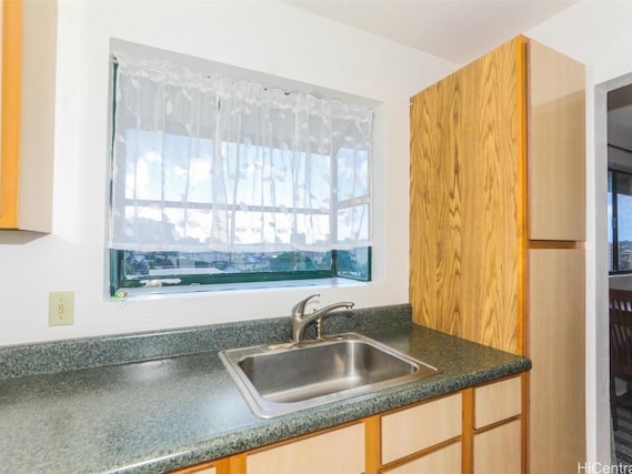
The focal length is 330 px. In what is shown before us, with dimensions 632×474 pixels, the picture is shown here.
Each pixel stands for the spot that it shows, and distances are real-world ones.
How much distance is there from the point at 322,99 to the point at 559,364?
162 cm

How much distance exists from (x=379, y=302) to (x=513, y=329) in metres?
0.63

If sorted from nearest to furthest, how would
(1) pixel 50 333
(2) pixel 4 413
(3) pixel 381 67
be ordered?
(2) pixel 4 413 → (1) pixel 50 333 → (3) pixel 381 67

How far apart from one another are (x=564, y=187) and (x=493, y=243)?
0.41m

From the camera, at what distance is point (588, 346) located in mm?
1541

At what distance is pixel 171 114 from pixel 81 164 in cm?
40

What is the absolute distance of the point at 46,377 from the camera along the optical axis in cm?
107

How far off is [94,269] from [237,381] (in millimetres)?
675

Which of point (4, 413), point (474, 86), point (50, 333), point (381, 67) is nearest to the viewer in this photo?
point (4, 413)

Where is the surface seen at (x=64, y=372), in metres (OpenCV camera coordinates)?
(-0.85, 0.46, 1.12)

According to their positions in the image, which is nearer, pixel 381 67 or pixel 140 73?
pixel 140 73

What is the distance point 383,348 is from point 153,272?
106cm

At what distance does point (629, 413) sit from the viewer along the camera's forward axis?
2.62 m

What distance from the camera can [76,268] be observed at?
1185 millimetres

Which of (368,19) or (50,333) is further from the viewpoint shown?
(368,19)

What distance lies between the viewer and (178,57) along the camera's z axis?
4.49 feet

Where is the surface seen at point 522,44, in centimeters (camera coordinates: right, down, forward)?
(81, -75, 131)

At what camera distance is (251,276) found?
5.59ft

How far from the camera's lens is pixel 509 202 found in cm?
134

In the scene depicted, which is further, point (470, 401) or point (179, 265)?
point (179, 265)

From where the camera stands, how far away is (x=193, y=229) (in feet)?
4.67

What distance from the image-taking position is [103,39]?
4.01 ft

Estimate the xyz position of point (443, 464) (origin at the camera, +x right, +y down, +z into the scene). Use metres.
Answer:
(0.42, 0.75, 1.10)
